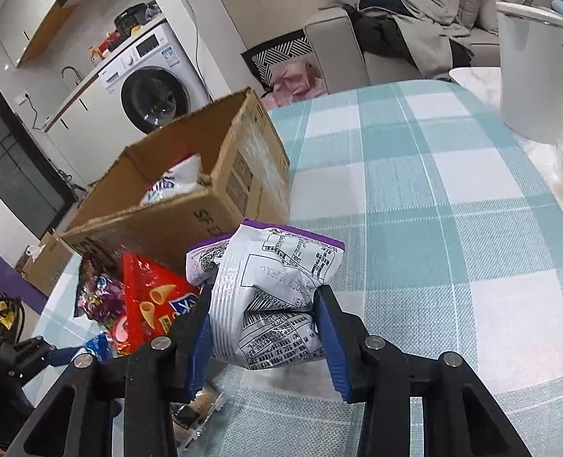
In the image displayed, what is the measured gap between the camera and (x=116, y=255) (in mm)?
208

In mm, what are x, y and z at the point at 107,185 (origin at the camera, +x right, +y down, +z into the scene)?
(-210, -52, 277)

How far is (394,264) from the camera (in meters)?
0.19

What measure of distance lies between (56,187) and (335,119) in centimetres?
283.6

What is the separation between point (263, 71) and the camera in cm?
171.2

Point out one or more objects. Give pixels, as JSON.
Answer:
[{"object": "white kettle", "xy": [531, 72]}]

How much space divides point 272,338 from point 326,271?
0.04 m

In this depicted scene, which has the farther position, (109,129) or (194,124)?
(109,129)

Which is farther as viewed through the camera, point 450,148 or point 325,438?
point 450,148

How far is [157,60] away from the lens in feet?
4.00

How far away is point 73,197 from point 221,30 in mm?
2172

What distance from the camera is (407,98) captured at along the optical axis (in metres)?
0.35

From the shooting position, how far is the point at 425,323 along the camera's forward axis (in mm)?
151

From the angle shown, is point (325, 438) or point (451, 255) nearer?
point (325, 438)

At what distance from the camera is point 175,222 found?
0.16 metres

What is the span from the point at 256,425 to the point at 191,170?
0.690ft

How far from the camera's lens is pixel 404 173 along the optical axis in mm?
247

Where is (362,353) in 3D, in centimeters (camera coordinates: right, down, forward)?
(2.5, 3.8, 7.4)
